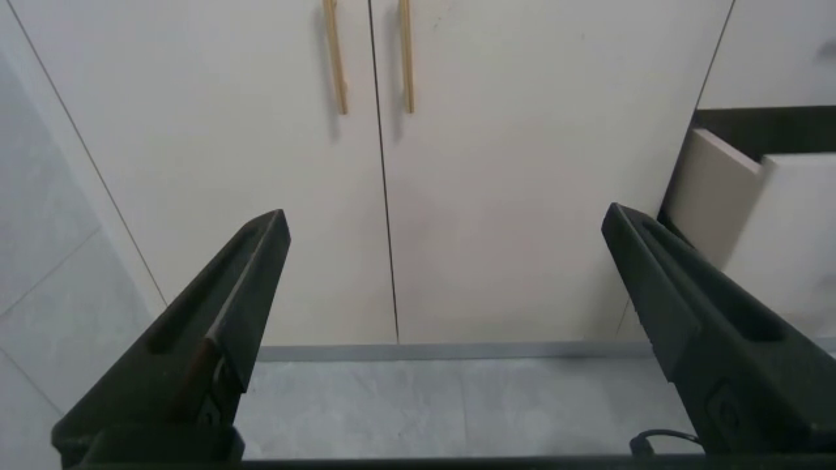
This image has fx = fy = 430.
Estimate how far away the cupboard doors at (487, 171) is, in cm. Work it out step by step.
Real size ≈ 36.9 cm
Edge pixels: (385, 171), (672, 171)
Size in pixels = 672 − 385 = 287 px
Distance = focal length × real size ÷ size in pixels = 430 × 36.9 ÷ 287 = 55.3 cm
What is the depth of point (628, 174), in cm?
55.4
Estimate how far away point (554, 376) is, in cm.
79.5
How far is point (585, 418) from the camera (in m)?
0.737
